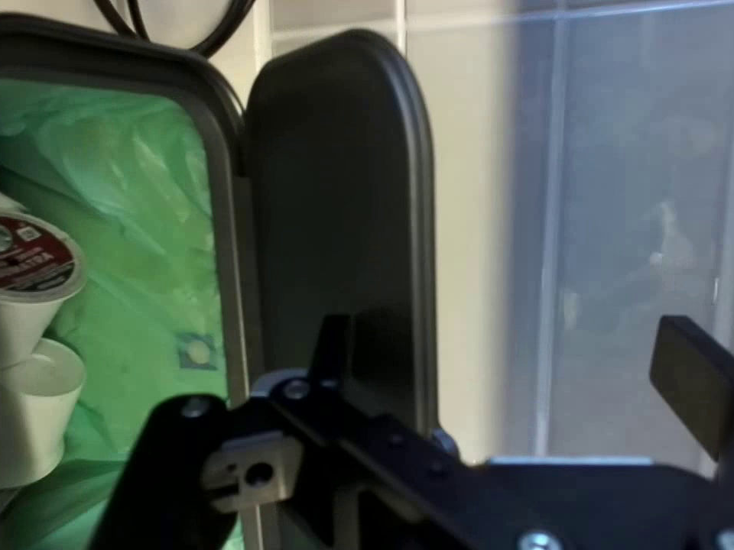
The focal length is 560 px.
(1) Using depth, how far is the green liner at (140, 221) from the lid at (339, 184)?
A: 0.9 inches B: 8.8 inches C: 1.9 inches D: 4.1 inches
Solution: D
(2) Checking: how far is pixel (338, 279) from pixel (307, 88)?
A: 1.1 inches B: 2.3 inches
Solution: B
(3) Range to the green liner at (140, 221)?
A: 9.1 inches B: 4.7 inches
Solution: A
